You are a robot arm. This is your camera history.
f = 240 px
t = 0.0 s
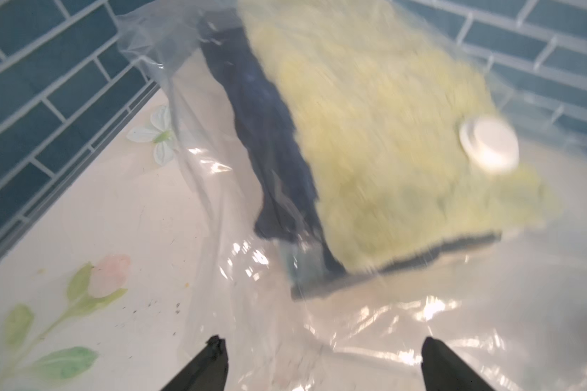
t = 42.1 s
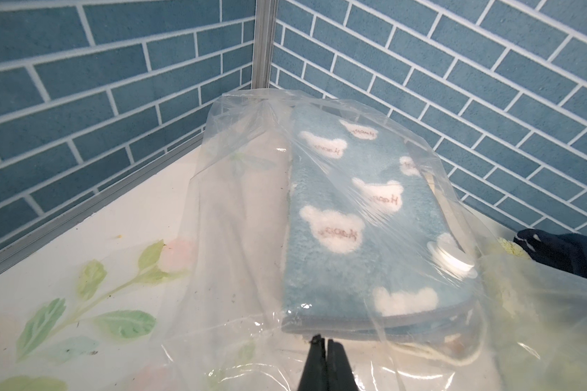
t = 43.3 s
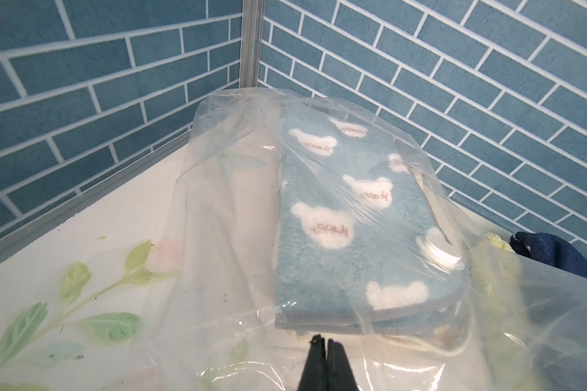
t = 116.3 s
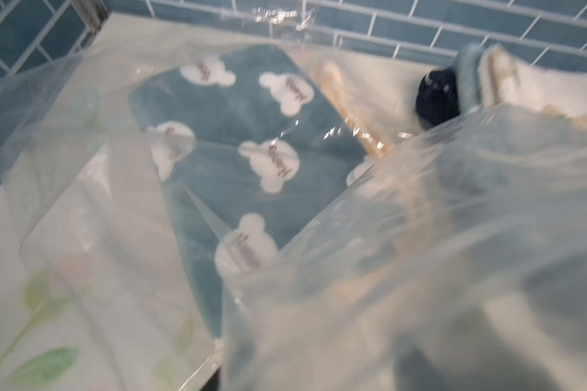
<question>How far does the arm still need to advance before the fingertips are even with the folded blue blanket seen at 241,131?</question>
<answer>25.0 cm.</answer>
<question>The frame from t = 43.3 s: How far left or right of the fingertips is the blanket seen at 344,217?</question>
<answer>2.4 cm right.</answer>
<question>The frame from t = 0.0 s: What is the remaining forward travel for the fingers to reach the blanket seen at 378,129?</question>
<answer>12.3 cm.</answer>
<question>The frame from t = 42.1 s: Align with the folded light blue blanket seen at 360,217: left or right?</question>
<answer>Right.</answer>
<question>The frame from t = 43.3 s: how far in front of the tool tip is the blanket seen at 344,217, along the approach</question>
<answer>17.8 cm.</answer>
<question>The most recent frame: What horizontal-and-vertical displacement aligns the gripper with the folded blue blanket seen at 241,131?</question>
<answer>10.5 cm left, 3.5 cm up.</answer>
